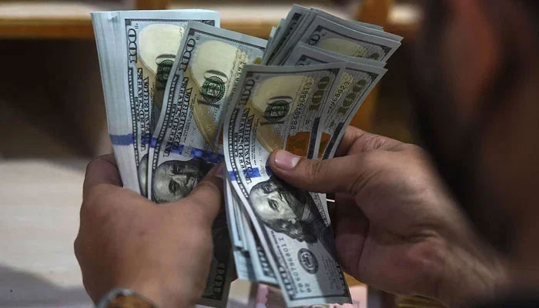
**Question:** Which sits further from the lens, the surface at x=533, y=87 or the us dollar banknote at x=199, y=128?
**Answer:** us dollar banknote at x=199, y=128

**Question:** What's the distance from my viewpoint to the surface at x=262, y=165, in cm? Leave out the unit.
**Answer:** 39.1

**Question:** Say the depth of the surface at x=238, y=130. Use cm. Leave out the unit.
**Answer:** 38.5

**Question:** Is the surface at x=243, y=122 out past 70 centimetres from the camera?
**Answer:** no

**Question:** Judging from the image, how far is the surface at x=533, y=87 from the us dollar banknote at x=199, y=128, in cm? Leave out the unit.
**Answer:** 21.6

